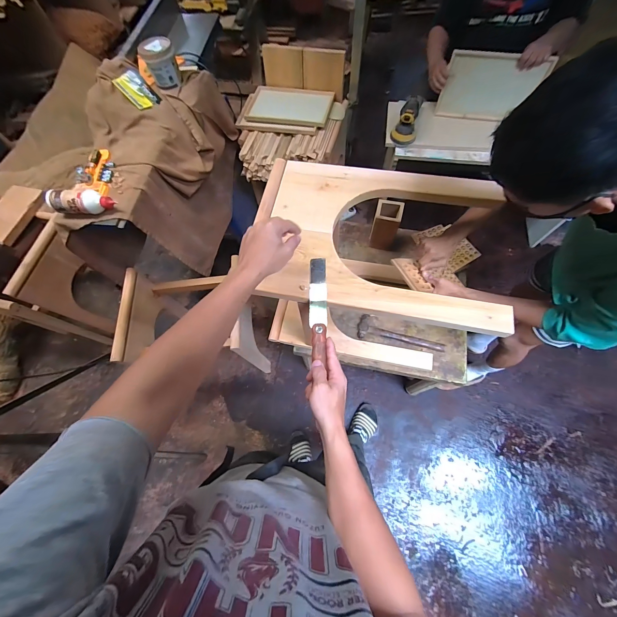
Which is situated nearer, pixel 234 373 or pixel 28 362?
pixel 234 373

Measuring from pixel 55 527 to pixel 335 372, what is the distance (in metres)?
0.369

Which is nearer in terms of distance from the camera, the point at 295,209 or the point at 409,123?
the point at 295,209

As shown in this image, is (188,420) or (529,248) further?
(529,248)

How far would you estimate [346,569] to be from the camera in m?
0.322

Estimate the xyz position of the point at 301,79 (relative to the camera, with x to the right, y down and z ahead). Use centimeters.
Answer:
(-3.4, -119.3, 144.3)

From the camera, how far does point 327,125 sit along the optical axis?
54.04 inches

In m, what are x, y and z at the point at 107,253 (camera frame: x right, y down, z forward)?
(-0.956, -0.263, 1.318)

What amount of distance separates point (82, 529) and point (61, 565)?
0.067 feet

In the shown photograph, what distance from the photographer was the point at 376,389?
145.2 centimetres

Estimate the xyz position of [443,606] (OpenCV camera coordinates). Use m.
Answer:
(0.556, 1.224, 1.140)

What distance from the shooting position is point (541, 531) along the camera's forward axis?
121.8 centimetres

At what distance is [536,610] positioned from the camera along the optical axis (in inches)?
45.27

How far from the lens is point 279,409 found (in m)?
1.506

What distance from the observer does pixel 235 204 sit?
63.61 inches

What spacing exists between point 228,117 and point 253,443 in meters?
1.659

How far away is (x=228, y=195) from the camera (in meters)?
1.496

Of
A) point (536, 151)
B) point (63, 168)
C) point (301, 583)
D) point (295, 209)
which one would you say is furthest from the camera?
point (63, 168)

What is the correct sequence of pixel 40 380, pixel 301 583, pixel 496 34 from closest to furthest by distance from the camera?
pixel 301 583
pixel 496 34
pixel 40 380

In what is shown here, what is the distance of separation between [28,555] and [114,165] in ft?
3.971

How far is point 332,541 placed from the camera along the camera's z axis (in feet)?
1.194

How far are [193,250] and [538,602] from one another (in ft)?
7.036

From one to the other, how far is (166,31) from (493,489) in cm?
276.8
